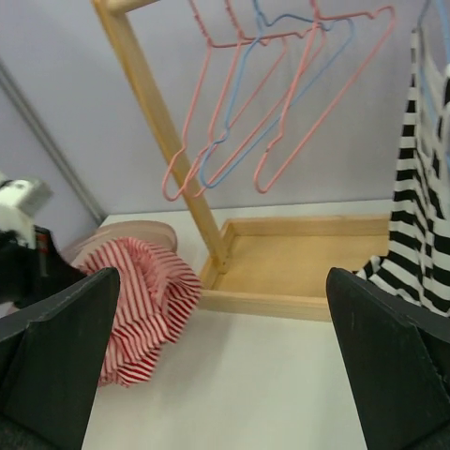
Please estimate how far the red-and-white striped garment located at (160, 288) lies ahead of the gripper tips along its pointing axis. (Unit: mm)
183 millimetres ahead.
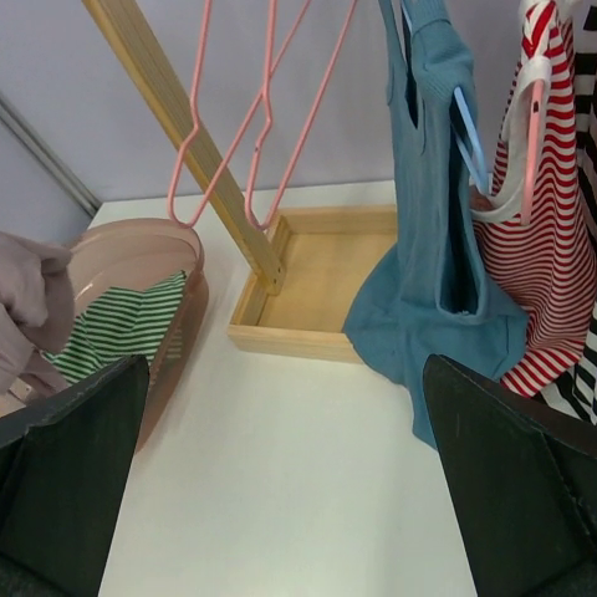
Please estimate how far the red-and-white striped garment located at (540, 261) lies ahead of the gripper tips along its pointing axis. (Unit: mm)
182 millimetres ahead.
